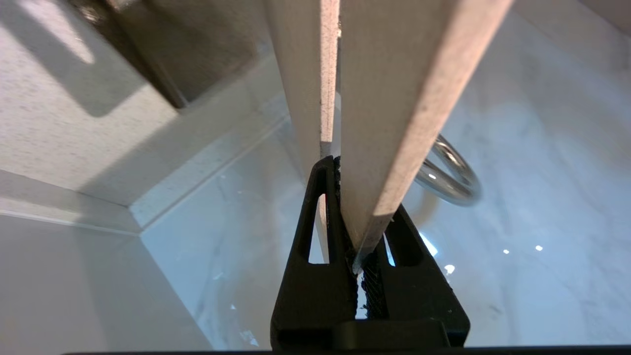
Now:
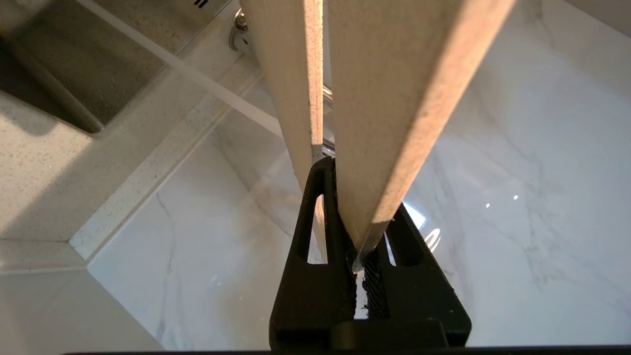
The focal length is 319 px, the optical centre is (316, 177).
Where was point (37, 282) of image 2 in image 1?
[102, 239]
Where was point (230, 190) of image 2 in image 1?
[288, 186]
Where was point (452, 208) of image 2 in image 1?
[509, 245]
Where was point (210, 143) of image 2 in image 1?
[276, 138]
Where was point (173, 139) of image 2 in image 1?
[242, 127]
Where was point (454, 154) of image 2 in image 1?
[517, 190]
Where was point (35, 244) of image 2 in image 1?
[103, 203]
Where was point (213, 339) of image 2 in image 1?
[248, 330]
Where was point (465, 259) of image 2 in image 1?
[515, 299]
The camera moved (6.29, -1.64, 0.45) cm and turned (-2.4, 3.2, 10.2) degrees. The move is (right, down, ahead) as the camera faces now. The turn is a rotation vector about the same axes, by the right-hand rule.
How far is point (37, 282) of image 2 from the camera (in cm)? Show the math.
Match in image 1: (102, 239)
Lens distortion: small
Corrected for the turn = (102, 239) rotated by (2.4, -3.2, -10.2) degrees = (91, 267)
Shift in x = 91 - 37 = 54 px
Pixels from centre = 91 - 316 = -225 px
Depth = (focal length × move right - pixels from centre × move ahead) / shift = (319 × 6.29 - (-225) × 0.45) / 54 = (2006.51 - (-101.25)) / 54 = 2107.76 / 54 = 39.0 cm
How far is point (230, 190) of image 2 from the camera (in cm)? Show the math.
Match in image 1: (288, 186)
Lens distortion: small
Corrected for the turn = (288, 186) rotated by (2.4, -3.2, -10.2) degrees = (271, 179)
Shift in x = 271 - 230 = 41 px
Pixels from centre = 271 - 316 = -45 px
Depth = (focal length × move right - pixels from centre × move ahead) / shift = (319 × 6.29 - (-45) × 0.45) / 41 = (2006.51 - (-20.25)) / 41 = 2026.76 / 41 = 49.4 cm
